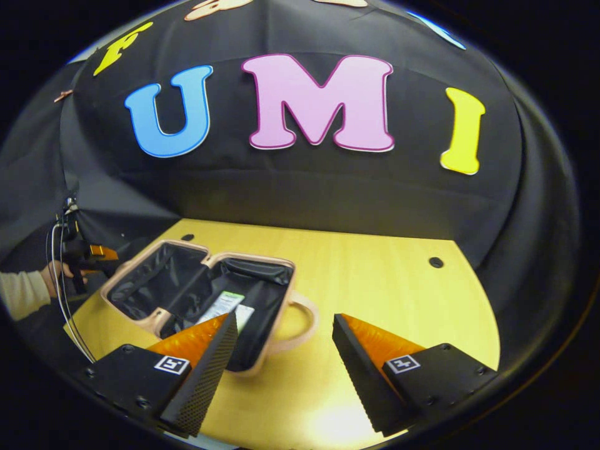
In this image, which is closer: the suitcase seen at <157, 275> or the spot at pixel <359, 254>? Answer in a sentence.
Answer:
For the suitcase seen at <157, 275> versus the spot at pixel <359, 254>, closer to the camera is the suitcase seen at <157, 275>.
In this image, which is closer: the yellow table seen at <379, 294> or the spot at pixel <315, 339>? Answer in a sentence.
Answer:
For the yellow table seen at <379, 294> versus the spot at pixel <315, 339>, closer to the camera is the spot at pixel <315, 339>.
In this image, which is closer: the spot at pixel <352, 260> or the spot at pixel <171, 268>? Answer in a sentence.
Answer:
For the spot at pixel <352, 260> versus the spot at pixel <171, 268>, closer to the camera is the spot at pixel <171, 268>.
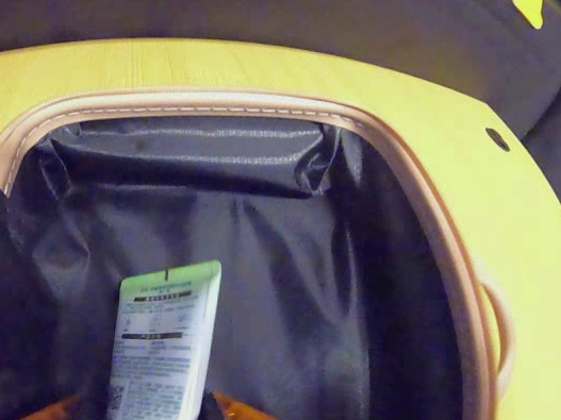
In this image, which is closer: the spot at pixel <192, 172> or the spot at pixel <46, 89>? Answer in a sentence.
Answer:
For the spot at pixel <192, 172> versus the spot at pixel <46, 89>, closer to the camera is the spot at pixel <192, 172>.
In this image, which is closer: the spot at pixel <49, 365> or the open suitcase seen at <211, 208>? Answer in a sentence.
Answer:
For the spot at pixel <49, 365> versus the open suitcase seen at <211, 208>, closer to the camera is the spot at pixel <49, 365>.
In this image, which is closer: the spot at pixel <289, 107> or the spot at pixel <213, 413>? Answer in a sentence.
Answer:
For the spot at pixel <289, 107> versus the spot at pixel <213, 413>, closer to the camera is the spot at pixel <213, 413>.
